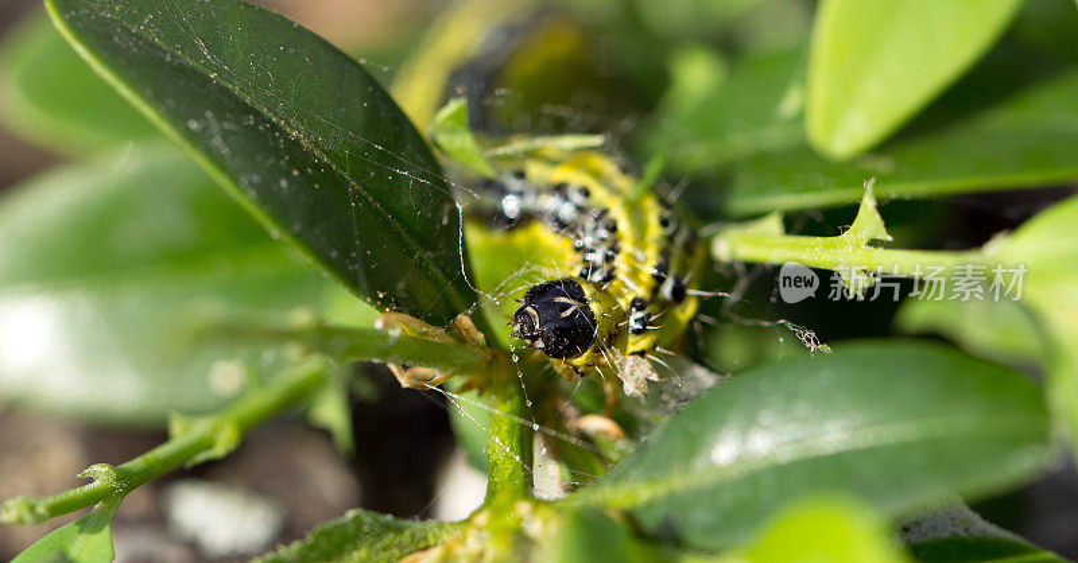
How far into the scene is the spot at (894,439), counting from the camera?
approx. 4.1 cm

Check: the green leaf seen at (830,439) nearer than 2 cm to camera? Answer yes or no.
no

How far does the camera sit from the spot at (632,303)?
approx. 5.7 cm

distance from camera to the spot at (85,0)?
approx. 4.9 cm

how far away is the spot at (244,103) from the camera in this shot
approx. 5.0 cm

